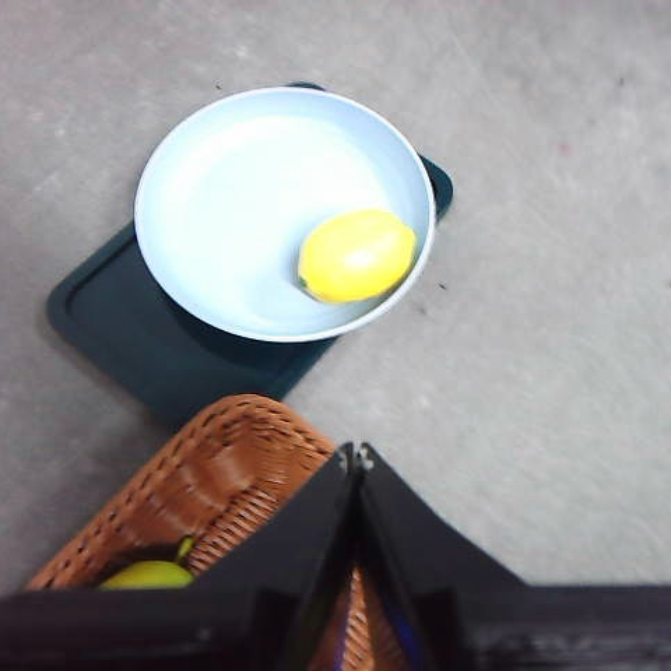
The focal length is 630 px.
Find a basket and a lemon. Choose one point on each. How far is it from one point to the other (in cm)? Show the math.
Basket: pixel (241, 457), depth: about 36.5 cm
Lemon: pixel (355, 255), depth: about 39.3 cm
Gap across the image: about 13.7 cm
Depth gap = 39.3 - 36.5 = 2.8 cm
Total distance = sqrt(gap across the image^2 + depth gap^2) = sqrt(13.7^2 + 2.8^2) = 14.0 cm
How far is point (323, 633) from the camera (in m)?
0.092
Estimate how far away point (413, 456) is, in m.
0.403
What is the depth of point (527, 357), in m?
0.433
